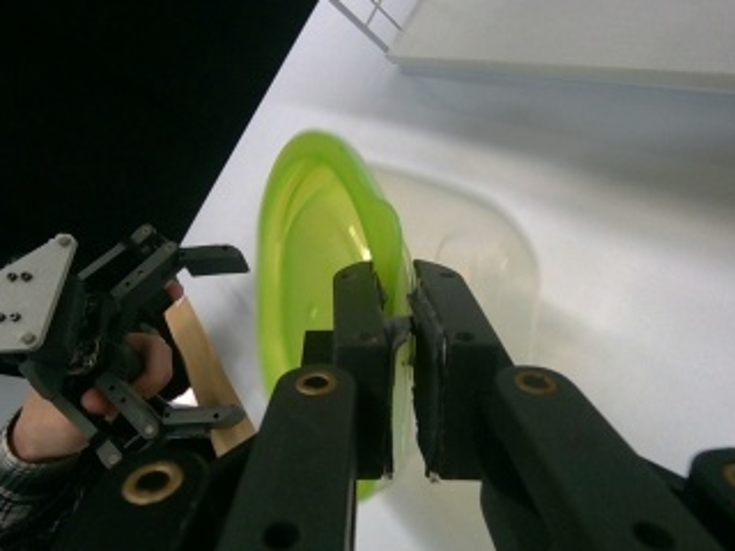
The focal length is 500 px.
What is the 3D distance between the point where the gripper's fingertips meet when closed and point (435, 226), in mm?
154

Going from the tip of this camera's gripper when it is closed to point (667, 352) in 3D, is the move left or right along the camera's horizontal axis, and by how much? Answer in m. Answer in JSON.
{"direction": "right", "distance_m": 0.092}

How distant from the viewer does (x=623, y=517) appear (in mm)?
50

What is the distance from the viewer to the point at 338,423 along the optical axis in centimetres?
6.5

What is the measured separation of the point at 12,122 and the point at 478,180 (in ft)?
3.502

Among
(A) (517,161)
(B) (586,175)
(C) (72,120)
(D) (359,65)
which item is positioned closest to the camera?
(B) (586,175)

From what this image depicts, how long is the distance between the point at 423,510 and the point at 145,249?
0.743ft

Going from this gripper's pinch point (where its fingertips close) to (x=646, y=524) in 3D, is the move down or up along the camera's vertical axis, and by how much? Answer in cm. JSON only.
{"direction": "down", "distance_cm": 1.8}

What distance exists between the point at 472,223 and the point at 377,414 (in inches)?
6.91

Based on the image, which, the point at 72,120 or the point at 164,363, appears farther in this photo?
the point at 72,120

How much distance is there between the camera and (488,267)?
228mm

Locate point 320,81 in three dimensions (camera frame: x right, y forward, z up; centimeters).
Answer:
(-4.0, 41.7, 16.3)

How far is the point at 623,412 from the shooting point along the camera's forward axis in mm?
167

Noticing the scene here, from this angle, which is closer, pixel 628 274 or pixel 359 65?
pixel 628 274

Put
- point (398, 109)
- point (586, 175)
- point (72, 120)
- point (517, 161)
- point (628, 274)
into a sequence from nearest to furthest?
point (628, 274)
point (586, 175)
point (517, 161)
point (398, 109)
point (72, 120)

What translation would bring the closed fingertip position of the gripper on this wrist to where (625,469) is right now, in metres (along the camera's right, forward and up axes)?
(0.024, -0.056, -0.015)

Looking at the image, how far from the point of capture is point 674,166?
18.5 cm

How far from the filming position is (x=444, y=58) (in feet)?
0.921

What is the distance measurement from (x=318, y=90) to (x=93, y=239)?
0.927m

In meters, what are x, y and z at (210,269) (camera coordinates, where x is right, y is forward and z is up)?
(-0.101, 0.318, 0.004)

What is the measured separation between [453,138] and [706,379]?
169 mm

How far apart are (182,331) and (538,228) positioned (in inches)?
12.79

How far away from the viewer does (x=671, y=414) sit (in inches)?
6.22

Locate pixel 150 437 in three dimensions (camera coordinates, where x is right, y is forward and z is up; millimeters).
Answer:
(-115, 260, -86)

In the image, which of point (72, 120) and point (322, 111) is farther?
point (72, 120)

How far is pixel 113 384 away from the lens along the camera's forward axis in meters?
0.272

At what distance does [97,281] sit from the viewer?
301 mm
